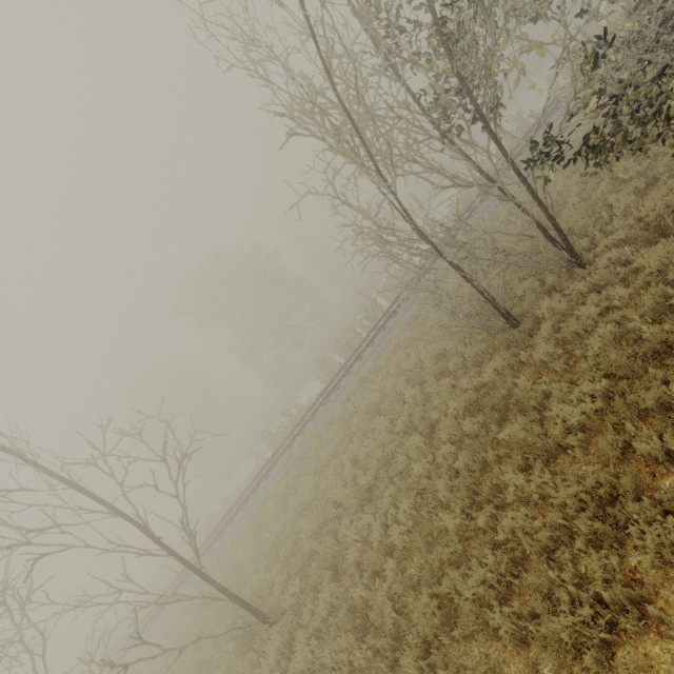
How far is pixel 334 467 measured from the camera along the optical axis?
11.3m

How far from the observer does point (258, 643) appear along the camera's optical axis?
8.64 m

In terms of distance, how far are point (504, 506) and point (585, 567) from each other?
1.54 m

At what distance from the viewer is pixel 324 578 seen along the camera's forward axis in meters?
8.00

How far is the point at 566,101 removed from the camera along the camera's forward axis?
17.3 feet

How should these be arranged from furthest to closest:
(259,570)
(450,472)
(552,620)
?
1. (259,570)
2. (450,472)
3. (552,620)

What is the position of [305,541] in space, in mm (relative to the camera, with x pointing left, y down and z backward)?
(901, 5940, -9773)

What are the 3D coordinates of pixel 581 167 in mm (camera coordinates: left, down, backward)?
(-8242, -5690, -11344)

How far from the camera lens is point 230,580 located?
13.2 meters

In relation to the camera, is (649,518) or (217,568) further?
(217,568)

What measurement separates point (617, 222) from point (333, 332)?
3087cm

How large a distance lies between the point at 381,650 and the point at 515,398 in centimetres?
489

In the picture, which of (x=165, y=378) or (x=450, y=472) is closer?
(x=450, y=472)

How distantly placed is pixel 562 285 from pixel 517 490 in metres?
4.97

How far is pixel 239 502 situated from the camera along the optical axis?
19.2 metres

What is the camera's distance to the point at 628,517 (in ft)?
13.0

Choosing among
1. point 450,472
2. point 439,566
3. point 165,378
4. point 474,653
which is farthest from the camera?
point 165,378

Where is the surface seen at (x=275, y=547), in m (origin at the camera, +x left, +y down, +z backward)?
(2.03, 6.93, -11.12)

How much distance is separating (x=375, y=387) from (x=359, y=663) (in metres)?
9.38

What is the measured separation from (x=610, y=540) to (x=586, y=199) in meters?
10.0

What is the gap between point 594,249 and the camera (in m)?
8.26

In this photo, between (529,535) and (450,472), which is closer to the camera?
(529,535)

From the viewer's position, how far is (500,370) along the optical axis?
24.8 feet
